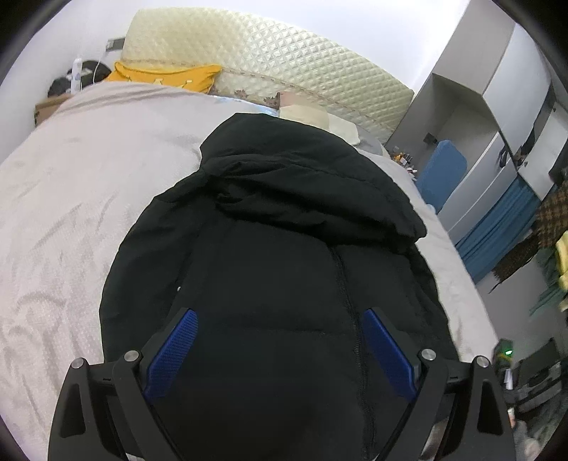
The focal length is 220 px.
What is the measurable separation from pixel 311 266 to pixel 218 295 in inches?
5.52

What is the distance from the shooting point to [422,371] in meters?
0.062

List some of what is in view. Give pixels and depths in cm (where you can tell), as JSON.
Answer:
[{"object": "black puffer jacket", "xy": [284, 248], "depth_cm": 31.9}, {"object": "pale bedspread", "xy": [71, 213]}, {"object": "quilted headboard", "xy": [284, 60], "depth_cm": 83.6}]

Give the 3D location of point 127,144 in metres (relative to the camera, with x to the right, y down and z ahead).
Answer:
(-0.391, -0.262, 0.406)

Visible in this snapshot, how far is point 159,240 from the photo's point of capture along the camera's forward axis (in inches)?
9.90

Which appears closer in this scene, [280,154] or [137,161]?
[280,154]

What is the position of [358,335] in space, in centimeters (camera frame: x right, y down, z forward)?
(10.2, 11.8, 26.4)

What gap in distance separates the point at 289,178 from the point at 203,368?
26.2cm

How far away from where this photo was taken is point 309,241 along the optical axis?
0.347 metres

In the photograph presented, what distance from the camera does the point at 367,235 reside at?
13.99 inches

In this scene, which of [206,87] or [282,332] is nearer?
[282,332]

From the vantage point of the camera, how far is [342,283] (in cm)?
31.7

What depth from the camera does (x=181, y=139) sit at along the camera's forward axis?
1.566ft

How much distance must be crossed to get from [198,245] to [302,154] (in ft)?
0.680

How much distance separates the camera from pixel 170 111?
56.0cm

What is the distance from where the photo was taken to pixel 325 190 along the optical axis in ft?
1.044

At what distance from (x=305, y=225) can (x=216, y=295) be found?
0.164 metres
